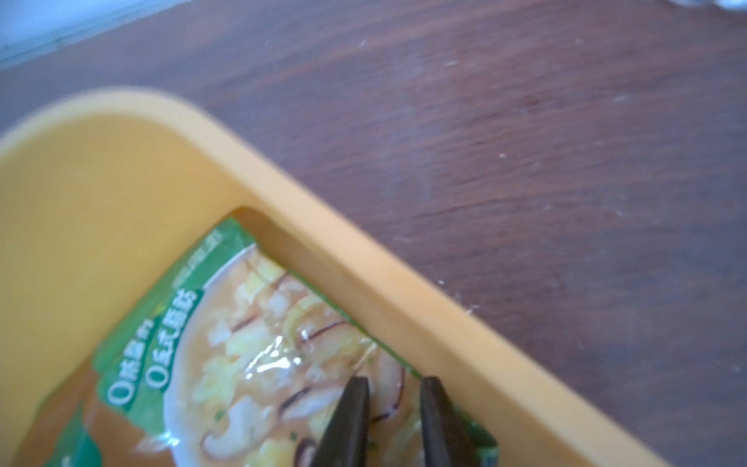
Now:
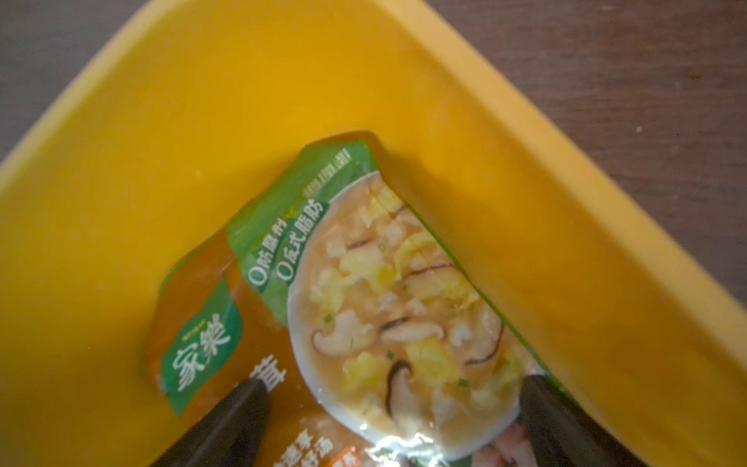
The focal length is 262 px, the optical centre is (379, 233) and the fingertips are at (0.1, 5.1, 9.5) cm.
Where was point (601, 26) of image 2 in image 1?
[450, 78]
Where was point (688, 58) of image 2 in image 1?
[525, 89]
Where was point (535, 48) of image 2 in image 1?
[400, 107]
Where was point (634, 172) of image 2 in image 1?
[508, 194]
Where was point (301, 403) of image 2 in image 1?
out of view
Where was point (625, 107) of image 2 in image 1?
[486, 139]
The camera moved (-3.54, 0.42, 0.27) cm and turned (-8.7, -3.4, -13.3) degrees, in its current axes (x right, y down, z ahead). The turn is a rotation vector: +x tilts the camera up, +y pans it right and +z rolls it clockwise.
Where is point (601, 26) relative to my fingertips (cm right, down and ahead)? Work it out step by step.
In image 1: (450, 78)
Lens distortion: small
With the camera's turn undone = (450, 78) rotated by (8.7, 3.4, 13.3) degrees = (519, 41)
Parallax in x = 519 - 601 = -82 px
Pixels from centre = 519 - 379 = 140 px
Depth = (focal length * move right - pixels from centre * move ahead) / parallax = (262 * (-3.54) - 140 * 0.27) / (-82) = (-927.48 - 37.8) / (-82) = -965.28 / (-82) = 11.8 cm
Right of the camera: about 10.0 cm
Down from the camera: about -8.7 cm
From the fingertips = (right, down, depth) - fingertips = (10.0, -8.7, 11.8) - (0.1, 5.1, 9.5) = (9.9, -13.8, 2.3) cm
If I closed now, would that point be between the fingertips? no
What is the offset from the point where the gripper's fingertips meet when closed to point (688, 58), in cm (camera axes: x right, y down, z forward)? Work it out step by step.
In image 1: (525, 89)
Lens distortion: small
With the camera's turn undone = (525, 89) rotated by (8.7, 3.4, 13.3) degrees = (600, 71)
Parallax in x = 600 - 688 = -88 px
Pixels from centre = 600 - 379 = 221 px
Depth = (focal length * move right - pixels from centre * move ahead) / parallax = (262 * (-3.54) - 221 * 0.27) / (-88) = (-927.48 - 59.67) / (-88) = -987.15 / (-88) = 11.2 cm
Right of the camera: about 13.3 cm
Down from the camera: about -7.0 cm
From the fingertips = (right, down, depth) - fingertips = (13.3, -7.0, 11.2) - (0.1, 5.1, 9.5) = (13.2, -12.1, 1.7) cm
If I closed now, would that point be between the fingertips? no
